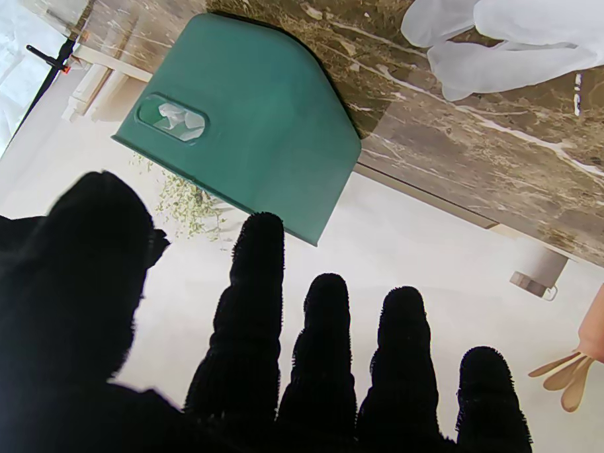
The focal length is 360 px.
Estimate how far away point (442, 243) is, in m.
0.58
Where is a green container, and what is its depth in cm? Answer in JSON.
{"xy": [272, 156], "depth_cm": 31.1}
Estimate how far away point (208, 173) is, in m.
0.28
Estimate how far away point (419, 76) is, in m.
0.26
